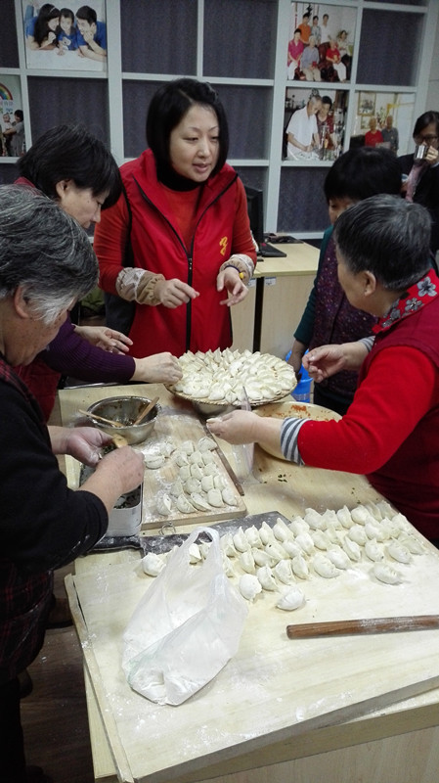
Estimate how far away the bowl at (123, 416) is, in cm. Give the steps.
Edges: (85, 411), (158, 411)
True span ≈ 17.1 cm
Apparent span = 158 − 85 = 73 px
Focal length ≈ 580 px
Distance = focal length × true span / apparent span = 580 × 17.1 / 73 = 135.9 cm
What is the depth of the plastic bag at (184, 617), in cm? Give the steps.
Edges: (220, 541), (127, 682)
True span ≈ 20.6 cm
Apparent span = √((220 − 127)² + (682 − 541)²) = 169 px
Distance = focal length × true span / apparent span = 580 × 20.6 / 169 = 70.7 cm
